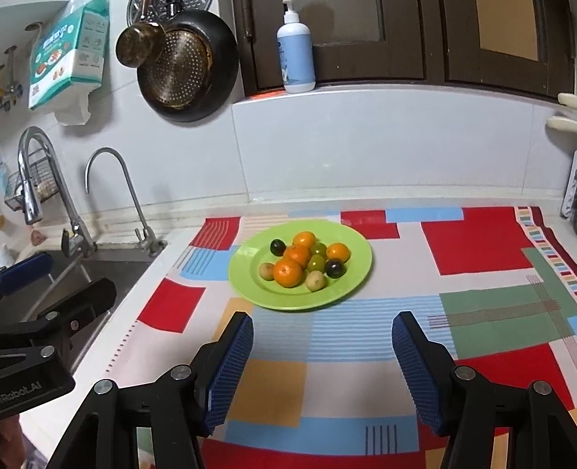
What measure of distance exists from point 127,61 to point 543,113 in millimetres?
787

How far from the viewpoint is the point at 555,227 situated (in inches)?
15.34

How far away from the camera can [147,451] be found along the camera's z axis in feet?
0.674

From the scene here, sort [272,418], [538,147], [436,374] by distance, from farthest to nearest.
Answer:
[538,147]
[272,418]
[436,374]

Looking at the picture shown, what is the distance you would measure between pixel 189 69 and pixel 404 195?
46.0 cm

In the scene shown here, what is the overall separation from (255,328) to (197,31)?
478 millimetres

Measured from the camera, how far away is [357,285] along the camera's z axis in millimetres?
357

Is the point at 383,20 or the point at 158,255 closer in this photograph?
the point at 383,20

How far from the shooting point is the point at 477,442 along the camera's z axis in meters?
0.040

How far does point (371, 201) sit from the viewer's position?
518mm

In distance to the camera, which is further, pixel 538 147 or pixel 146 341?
pixel 538 147

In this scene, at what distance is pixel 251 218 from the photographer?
57.7cm

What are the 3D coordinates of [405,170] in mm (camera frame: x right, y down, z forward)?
(217, -122, 489)

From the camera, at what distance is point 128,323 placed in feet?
1.227

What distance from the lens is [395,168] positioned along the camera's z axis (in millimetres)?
491

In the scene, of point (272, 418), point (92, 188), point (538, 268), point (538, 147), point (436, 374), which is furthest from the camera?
point (92, 188)

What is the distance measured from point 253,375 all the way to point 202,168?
1.418 ft

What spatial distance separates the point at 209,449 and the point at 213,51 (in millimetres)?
548

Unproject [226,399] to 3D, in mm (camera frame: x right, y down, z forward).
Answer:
(-21, 52, 79)

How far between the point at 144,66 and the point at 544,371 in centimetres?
76.8

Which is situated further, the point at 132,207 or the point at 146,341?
the point at 132,207

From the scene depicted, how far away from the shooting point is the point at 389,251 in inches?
17.23

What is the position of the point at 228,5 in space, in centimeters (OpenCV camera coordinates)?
(-13.1, -43.5, 40.6)
